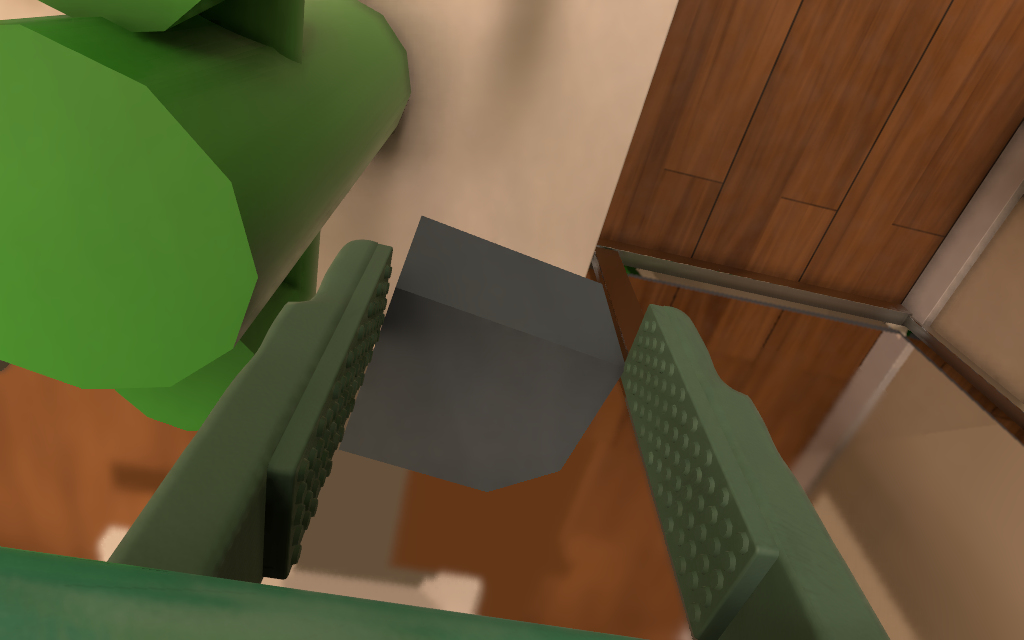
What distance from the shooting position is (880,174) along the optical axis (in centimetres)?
127.1

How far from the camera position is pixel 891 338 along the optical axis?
1312 mm

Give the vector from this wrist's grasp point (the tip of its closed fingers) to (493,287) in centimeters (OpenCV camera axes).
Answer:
(-0.5, -0.3, 0.6)

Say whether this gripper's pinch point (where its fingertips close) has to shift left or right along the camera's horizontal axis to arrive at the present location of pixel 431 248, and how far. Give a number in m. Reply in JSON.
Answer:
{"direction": "left", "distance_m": 0.022}

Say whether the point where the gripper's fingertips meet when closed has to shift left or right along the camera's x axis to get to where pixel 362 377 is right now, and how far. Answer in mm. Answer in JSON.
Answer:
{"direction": "left", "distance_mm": 31}

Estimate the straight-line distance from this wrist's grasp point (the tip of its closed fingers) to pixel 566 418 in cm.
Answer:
3.5

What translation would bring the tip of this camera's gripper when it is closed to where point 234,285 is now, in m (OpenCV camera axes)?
(-0.078, -0.004, 0.015)

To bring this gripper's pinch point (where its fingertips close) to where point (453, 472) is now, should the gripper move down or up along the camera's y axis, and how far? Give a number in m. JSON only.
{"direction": "down", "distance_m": 0.049}

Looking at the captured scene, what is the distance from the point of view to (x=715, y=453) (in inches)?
3.70

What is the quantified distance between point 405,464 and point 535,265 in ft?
0.227

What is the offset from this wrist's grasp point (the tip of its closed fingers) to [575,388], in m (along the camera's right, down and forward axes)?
(0.016, 0.023, 0.002)

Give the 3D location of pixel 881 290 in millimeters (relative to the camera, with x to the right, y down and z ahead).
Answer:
(909, -73, 1419)

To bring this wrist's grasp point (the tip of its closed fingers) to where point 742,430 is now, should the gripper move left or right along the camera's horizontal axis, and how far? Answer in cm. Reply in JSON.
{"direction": "right", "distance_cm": 3.9}

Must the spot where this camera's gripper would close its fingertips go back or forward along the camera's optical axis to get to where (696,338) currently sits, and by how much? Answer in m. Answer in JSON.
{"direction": "back", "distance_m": 0.020}

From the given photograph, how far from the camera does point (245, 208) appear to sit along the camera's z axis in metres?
0.154

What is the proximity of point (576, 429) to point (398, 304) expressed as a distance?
59 millimetres

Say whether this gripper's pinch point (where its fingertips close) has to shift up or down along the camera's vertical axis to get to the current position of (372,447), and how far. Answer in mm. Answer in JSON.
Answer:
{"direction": "down", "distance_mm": 40}

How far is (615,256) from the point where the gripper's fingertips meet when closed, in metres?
1.159

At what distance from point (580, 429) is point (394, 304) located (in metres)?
0.060

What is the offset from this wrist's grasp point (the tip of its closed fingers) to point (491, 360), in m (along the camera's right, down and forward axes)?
(-0.006, 0.015, -0.003)
